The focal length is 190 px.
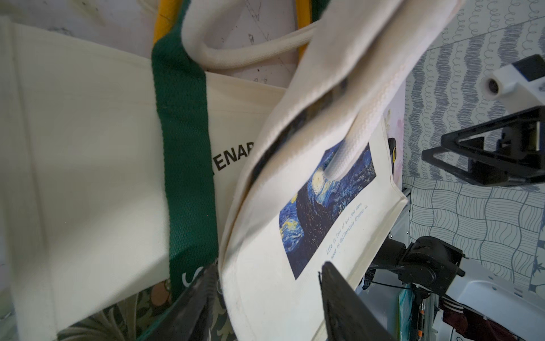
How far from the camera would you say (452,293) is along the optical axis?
0.318m

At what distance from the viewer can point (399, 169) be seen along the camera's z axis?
1.822 feet

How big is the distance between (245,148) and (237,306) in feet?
0.393

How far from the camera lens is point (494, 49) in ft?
1.481

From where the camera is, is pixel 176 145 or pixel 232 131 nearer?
pixel 176 145

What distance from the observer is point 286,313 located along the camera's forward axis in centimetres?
17.5

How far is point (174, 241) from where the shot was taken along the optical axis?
138 millimetres

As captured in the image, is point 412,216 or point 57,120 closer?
point 57,120

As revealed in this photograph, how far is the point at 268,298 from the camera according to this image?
0.161 meters

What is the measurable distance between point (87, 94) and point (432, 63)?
75.0 centimetres

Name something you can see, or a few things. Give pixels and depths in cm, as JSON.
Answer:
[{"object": "green strap", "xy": [182, 148], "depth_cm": 13.9}]

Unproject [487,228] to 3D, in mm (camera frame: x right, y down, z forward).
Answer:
(595, 159, 519)

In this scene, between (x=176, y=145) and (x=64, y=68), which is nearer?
(x=64, y=68)

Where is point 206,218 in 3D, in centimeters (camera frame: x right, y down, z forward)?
(-5.0, 3.9, 15.3)

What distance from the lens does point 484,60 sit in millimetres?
467

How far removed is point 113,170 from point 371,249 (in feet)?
1.119

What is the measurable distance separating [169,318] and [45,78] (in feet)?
0.391

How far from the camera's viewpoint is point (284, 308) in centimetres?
17.4
